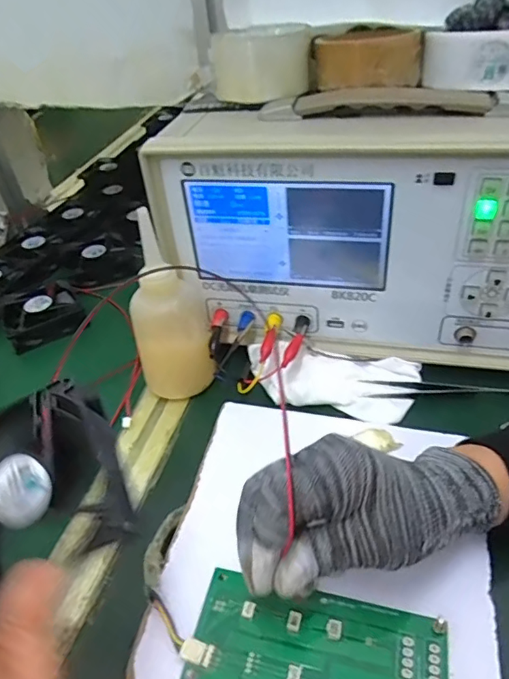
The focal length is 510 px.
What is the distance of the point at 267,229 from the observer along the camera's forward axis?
400mm

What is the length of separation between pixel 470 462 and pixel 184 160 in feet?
0.927

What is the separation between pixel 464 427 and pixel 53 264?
0.498 metres

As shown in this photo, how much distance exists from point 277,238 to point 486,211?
150 mm

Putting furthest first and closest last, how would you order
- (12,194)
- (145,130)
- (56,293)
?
(145,130) > (12,194) > (56,293)

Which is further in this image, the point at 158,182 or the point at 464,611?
the point at 158,182

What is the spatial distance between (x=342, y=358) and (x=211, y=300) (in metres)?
0.127

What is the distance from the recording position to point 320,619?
28.5cm

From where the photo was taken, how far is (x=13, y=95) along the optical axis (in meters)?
0.592

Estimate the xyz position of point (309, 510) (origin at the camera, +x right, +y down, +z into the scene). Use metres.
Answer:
(0.027, 0.085, 0.253)

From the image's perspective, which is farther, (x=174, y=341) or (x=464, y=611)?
(x=174, y=341)

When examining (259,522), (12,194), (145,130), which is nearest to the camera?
(259,522)

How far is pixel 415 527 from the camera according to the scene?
0.850ft

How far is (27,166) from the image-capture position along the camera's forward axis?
0.750 m

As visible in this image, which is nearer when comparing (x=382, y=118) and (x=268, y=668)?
(x=268, y=668)

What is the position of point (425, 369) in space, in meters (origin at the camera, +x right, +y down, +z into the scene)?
(0.144, 0.026, 0.429)

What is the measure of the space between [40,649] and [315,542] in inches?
5.42

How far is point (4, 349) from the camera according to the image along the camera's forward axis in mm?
521

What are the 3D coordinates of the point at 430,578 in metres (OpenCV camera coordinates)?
(0.104, 0.141, 0.300)

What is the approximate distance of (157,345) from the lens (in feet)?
1.358

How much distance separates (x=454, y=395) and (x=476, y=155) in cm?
18.6

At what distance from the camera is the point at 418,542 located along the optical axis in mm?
259

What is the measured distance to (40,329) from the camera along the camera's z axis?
0.520 meters
